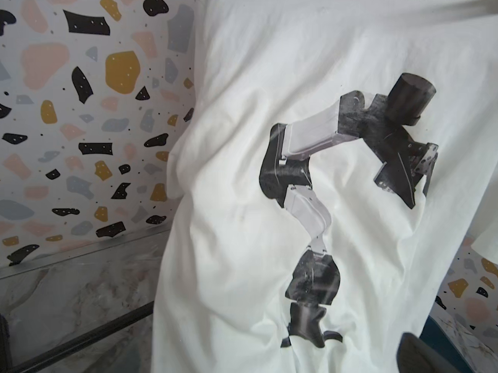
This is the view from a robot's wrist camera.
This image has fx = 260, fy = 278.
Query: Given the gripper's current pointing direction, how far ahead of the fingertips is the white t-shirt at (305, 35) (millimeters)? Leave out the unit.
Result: 248
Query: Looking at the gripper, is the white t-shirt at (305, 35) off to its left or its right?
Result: right
